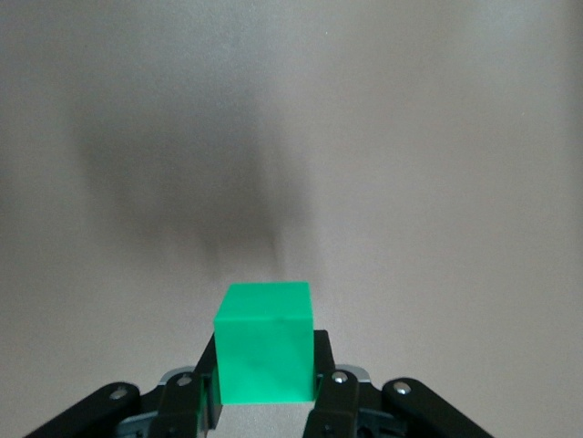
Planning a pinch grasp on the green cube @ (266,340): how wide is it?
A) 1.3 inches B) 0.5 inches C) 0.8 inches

A)

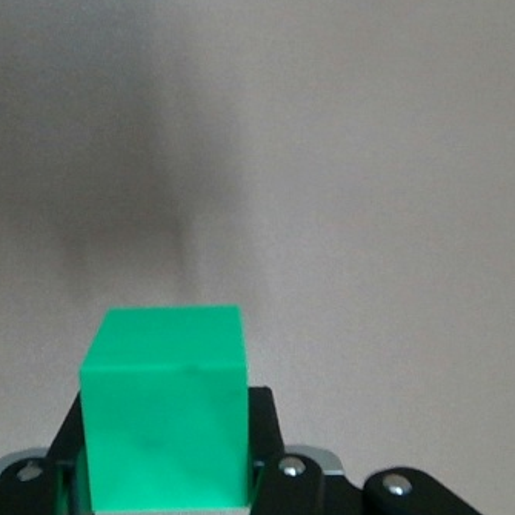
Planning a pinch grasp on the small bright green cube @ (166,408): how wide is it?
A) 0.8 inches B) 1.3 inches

B)

